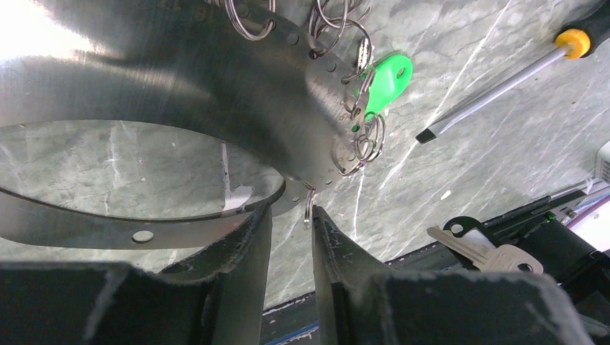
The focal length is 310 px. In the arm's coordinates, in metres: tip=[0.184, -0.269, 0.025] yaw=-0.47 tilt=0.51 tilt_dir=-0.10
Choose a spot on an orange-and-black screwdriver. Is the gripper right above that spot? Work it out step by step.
Orange-and-black screwdriver: at (585, 32)
Where the gripper would land: (280, 193)
Error right in the picture ≈ 0.176 m
Error up in the picture ≈ 0.061 m
Picture right, in the arm's axes = (cos(yaw), sin(yaw)) = (cos(-0.47), sin(-0.47)) = (0.892, -0.453)
Picture up, in the arm's axes = (-sin(yaw), cos(yaw)) = (0.453, 0.892)
Move = error right * picture right + error up * picture up = 0.176 * (0.892, -0.453) + 0.061 * (0.453, 0.892) = (0.185, -0.025) m
Target = tip + move = (0.184, -0.269) + (0.185, -0.025) = (0.369, -0.294) m
Length of the move = sqrt(0.185^2 + (-0.025)^2) = 0.187 m
Lined up (within 0.02 m)? 0.187 >= 0.02, so no
